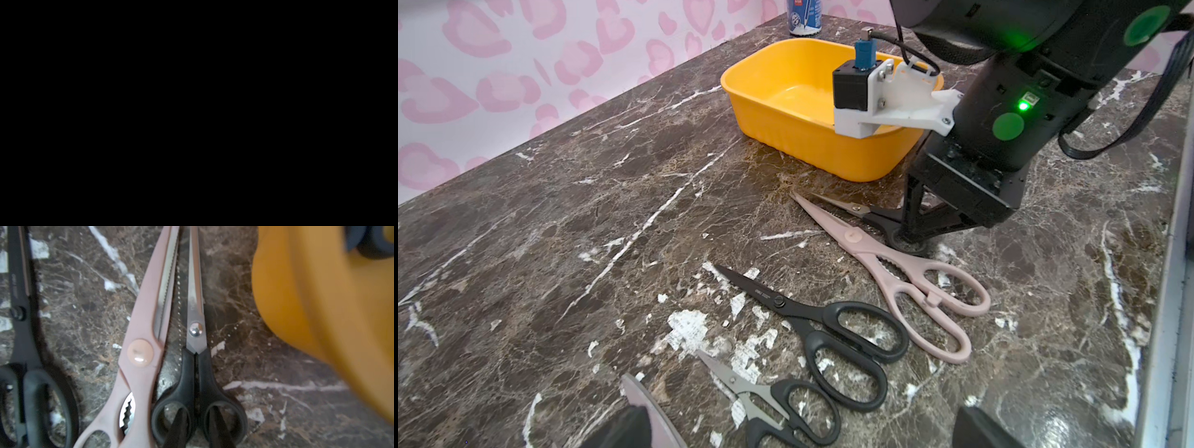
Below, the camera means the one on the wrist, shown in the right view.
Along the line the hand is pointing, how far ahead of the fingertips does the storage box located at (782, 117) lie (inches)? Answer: around 11.7 in
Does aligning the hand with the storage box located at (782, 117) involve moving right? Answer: nope
